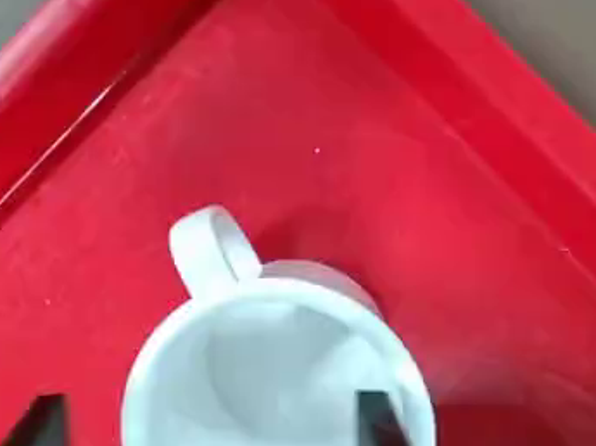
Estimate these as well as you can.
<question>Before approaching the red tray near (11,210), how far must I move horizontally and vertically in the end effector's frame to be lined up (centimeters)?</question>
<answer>left: 8 and up: 3</answer>
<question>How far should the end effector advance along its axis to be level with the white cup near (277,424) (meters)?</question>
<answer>0.04</answer>
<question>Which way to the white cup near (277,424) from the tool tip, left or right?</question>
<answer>right</answer>
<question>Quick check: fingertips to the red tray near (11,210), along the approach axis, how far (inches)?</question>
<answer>3</answer>
